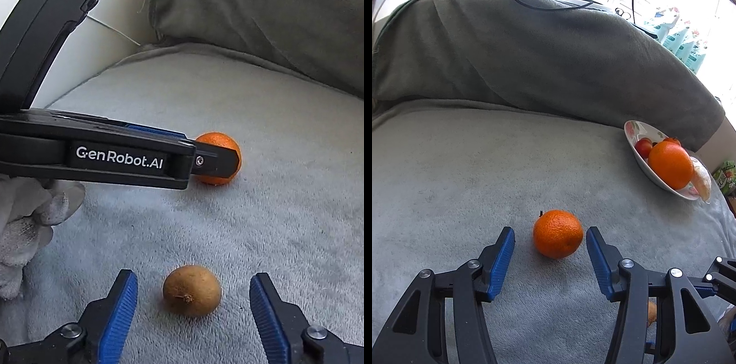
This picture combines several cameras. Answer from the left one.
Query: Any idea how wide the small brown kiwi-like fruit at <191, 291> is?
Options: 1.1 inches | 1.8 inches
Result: 1.1 inches
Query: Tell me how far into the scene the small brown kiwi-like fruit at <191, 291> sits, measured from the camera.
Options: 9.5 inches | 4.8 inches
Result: 4.8 inches
